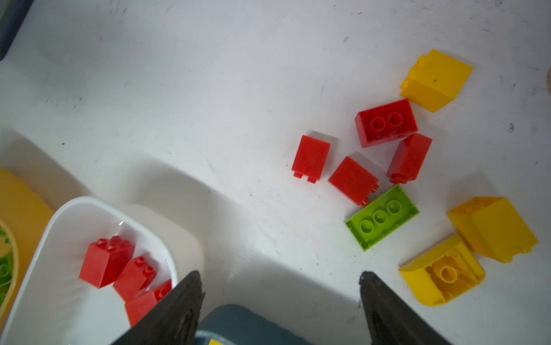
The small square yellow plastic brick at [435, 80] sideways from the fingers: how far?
I'd say 146 mm to the right.
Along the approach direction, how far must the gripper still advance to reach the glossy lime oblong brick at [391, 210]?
I'd say 92 mm.
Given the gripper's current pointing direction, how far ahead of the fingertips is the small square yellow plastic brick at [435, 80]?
Close to 129 mm.
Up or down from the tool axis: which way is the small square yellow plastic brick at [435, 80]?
Shift up.
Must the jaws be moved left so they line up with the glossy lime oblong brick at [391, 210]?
no
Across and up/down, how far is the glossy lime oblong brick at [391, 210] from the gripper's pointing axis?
The gripper should go 115 mm to the right and 32 mm down.
